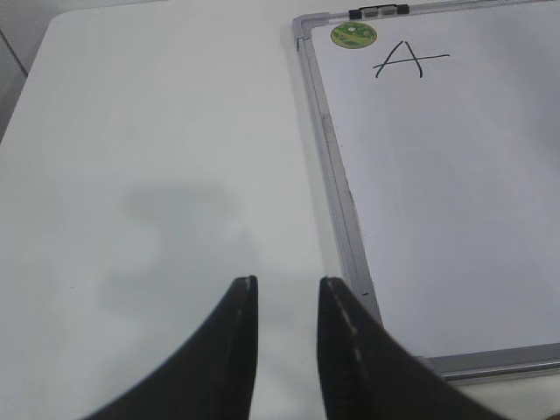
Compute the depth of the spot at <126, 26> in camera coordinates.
~617 millimetres
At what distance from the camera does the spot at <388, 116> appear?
~464 millimetres
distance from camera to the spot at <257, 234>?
~394 millimetres
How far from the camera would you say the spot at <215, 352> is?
~80 millimetres
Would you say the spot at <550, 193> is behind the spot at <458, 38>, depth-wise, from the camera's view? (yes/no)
No
